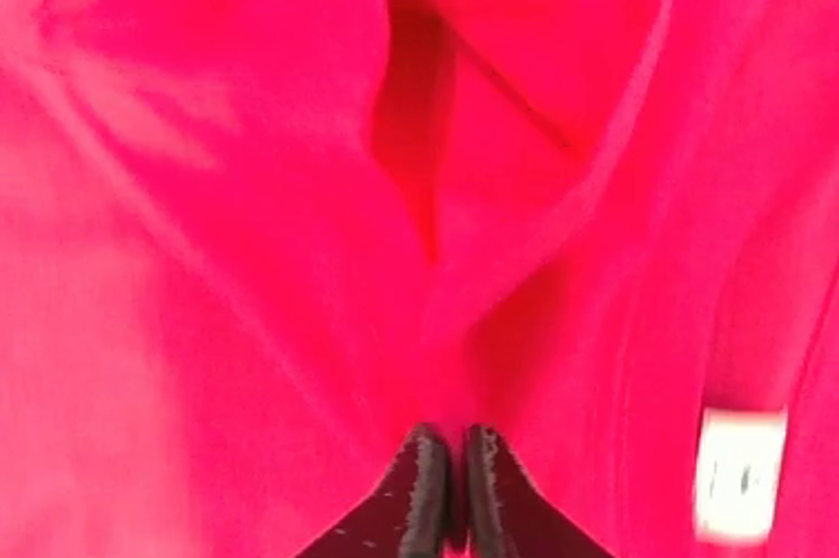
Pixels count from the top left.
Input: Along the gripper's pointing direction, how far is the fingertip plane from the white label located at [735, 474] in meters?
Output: 0.025 m
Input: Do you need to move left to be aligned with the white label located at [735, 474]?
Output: No
